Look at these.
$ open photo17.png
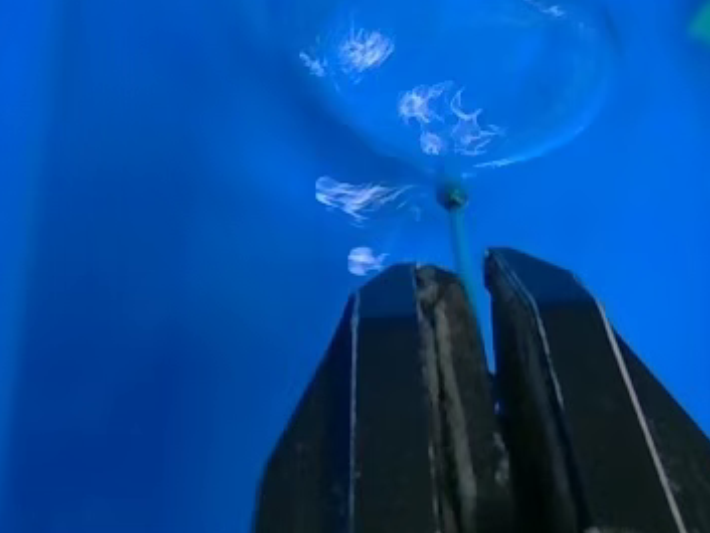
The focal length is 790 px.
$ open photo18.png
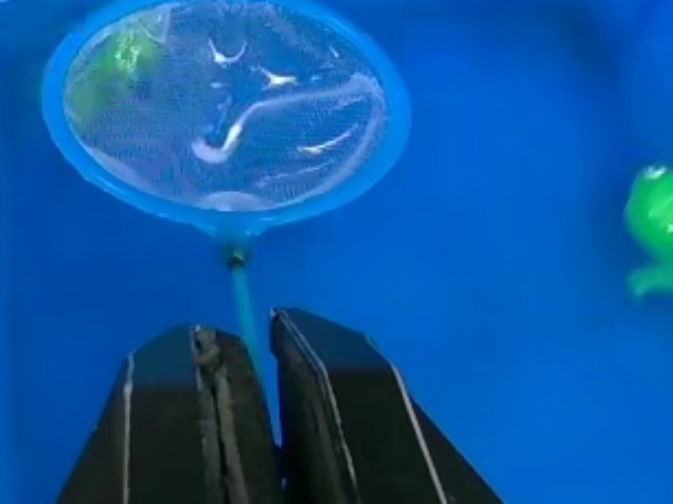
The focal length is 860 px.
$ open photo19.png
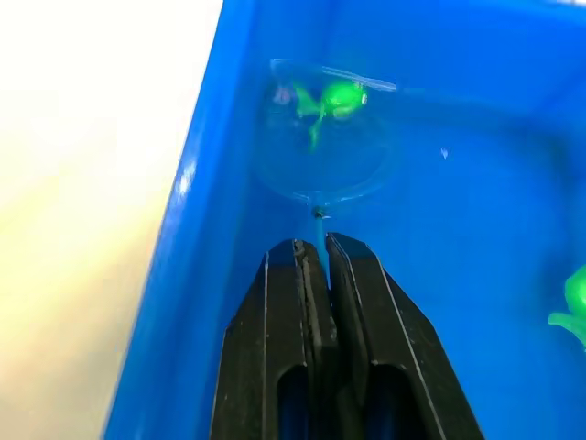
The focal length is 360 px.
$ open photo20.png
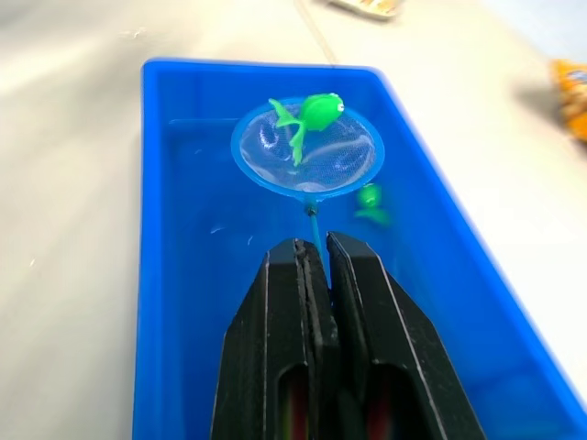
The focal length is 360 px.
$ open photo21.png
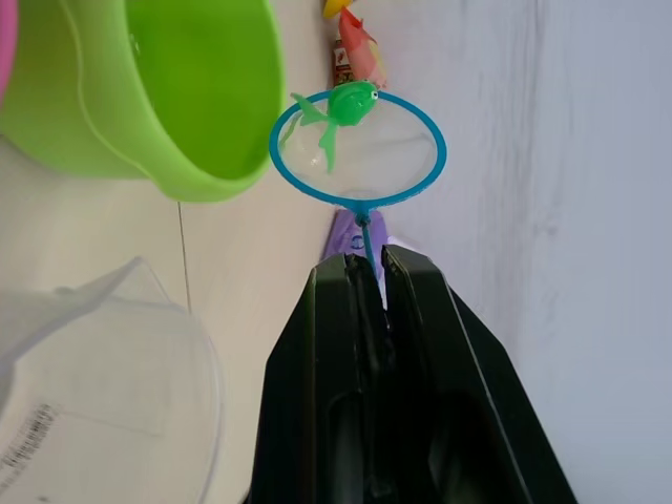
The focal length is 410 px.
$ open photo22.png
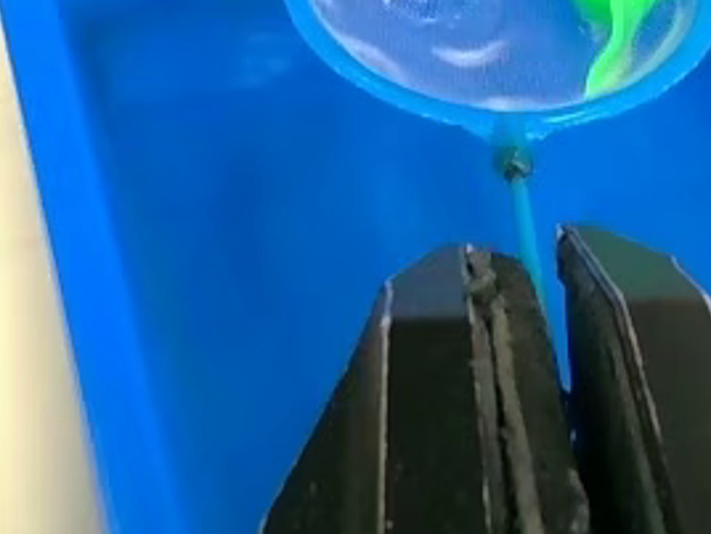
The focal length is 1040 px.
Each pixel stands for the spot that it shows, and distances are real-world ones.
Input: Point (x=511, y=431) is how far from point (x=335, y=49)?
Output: 4.3 inches
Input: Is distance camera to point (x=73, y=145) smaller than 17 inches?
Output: yes
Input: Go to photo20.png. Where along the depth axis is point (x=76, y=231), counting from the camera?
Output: 8.5 inches
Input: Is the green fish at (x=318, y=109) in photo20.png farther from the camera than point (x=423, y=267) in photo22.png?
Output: yes
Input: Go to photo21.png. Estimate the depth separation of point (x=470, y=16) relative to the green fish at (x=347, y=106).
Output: 17.1 inches
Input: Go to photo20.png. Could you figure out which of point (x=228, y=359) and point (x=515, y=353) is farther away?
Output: point (x=515, y=353)
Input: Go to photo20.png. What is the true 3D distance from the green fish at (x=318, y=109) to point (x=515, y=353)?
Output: 6.0 inches
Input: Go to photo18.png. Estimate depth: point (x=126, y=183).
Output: 6.0 inches
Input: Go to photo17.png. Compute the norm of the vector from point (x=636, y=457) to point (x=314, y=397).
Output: 1.0 inches
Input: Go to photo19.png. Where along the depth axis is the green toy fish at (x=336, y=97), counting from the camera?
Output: 6.5 inches
